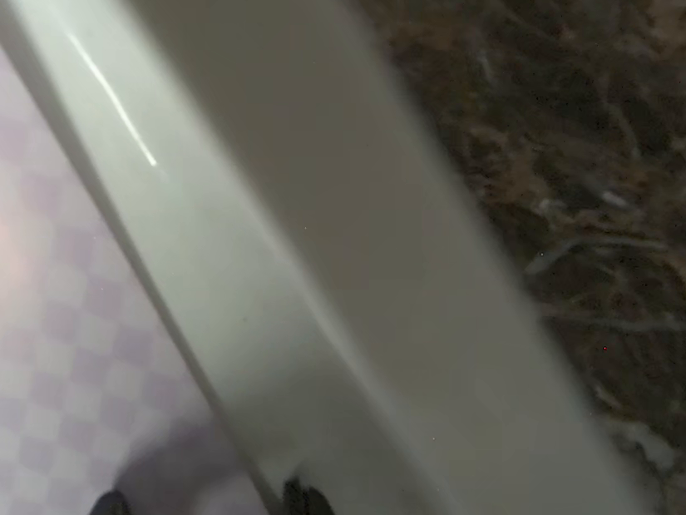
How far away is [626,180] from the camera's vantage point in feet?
0.391

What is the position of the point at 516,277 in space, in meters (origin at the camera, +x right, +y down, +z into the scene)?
(0.031, 0.003, 0.118)

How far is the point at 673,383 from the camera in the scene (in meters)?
0.128

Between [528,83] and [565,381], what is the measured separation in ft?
0.175

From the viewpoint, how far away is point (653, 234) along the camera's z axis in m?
0.122

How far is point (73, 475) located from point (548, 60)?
0.111 metres

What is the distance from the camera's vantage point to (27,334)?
3.33 inches

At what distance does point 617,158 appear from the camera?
118 mm

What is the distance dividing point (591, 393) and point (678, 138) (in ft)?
0.155

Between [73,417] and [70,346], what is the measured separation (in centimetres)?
1.3

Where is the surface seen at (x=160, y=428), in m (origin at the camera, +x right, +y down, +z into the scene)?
(-0.033, 0.028, 0.098)

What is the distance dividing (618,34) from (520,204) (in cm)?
3.3

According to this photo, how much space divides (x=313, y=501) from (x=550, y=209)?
66mm

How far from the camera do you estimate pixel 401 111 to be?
108 mm

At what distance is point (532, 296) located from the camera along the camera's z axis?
120 mm

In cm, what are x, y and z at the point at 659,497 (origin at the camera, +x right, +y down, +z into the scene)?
(5.7, 4.1, 13.2)

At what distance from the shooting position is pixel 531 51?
111 mm

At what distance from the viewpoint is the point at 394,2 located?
0.105 metres
